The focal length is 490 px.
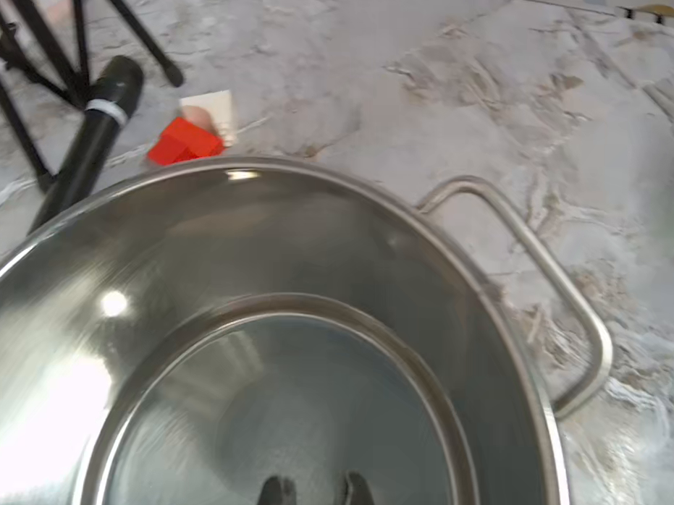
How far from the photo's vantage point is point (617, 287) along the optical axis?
38.3 centimetres

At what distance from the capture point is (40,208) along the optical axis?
41.6cm

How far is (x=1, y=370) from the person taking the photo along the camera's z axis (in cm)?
24.2

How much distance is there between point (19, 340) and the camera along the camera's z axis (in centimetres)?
24.7

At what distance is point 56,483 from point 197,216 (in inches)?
7.08

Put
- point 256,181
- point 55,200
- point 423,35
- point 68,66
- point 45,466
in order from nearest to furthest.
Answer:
point 256,181
point 45,466
point 55,200
point 68,66
point 423,35

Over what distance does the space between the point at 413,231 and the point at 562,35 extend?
1.323 feet

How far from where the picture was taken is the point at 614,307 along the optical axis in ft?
1.235

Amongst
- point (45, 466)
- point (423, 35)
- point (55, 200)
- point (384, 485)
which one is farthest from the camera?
point (423, 35)

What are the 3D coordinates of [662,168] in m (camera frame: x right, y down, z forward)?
(0.280, -0.069, 0.428)

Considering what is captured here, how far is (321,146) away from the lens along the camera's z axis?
1.506 ft

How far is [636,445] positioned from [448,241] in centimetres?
22.5

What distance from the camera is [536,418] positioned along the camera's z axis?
0.179 metres

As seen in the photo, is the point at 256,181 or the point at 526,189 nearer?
the point at 256,181

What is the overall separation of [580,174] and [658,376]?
6.47 inches

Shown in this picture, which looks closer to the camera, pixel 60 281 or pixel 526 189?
pixel 60 281

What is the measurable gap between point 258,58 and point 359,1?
0.455 ft

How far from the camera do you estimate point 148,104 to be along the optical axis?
1.632ft

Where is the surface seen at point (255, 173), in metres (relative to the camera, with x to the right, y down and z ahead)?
(-0.042, -0.038, 0.244)

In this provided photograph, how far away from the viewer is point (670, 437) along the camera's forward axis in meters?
0.335

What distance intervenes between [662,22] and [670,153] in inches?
7.51

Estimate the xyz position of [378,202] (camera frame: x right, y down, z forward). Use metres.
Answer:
(0.019, -0.022, 0.228)

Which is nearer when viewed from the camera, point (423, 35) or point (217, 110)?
point (217, 110)
